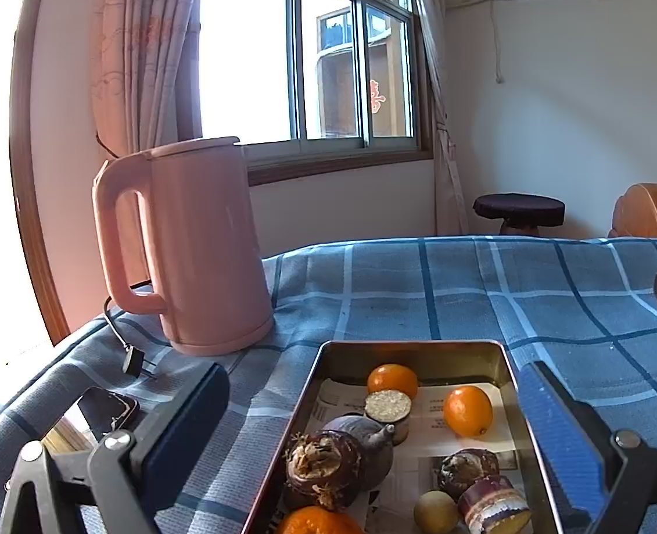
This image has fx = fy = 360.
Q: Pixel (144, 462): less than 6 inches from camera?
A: yep
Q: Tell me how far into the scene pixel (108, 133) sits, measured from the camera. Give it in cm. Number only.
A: 79.1
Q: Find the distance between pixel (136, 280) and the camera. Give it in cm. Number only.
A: 88.6
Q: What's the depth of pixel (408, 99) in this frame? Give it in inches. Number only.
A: 85.6
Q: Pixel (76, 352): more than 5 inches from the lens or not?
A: yep
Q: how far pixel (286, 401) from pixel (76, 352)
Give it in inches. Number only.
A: 10.0
